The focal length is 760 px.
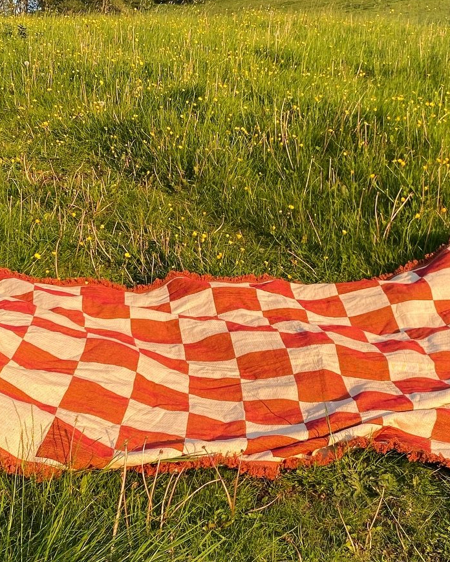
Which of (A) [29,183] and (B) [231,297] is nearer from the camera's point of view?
(B) [231,297]

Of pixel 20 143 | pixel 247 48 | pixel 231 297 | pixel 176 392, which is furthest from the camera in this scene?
pixel 247 48

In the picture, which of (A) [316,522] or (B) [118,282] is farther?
(B) [118,282]

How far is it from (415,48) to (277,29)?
212 centimetres

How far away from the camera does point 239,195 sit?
16.4ft

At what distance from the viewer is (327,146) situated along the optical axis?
5.25 meters

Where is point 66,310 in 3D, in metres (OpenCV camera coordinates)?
(-0.79, 0.14, 3.82)

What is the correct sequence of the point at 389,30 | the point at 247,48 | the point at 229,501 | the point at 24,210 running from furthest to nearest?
the point at 389,30
the point at 247,48
the point at 24,210
the point at 229,501

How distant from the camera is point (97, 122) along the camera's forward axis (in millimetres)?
6179

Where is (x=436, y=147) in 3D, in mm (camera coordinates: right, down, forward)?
(1432, -903, 5042)

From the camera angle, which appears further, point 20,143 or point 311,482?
point 20,143

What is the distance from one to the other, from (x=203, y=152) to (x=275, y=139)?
1.70 ft

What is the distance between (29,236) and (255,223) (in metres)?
1.39

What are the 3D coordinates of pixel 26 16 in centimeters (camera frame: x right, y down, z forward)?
(-346, -465, 1339)

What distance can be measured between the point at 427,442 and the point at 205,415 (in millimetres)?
918

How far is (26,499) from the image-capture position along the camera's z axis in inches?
96.9

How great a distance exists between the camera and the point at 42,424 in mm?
2888

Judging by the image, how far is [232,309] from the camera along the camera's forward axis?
3990mm

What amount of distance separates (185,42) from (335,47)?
1.68 metres

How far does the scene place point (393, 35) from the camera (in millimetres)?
9003

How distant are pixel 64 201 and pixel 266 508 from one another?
2.96 meters

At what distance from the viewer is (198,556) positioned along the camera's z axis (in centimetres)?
230

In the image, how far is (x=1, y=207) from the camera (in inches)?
184
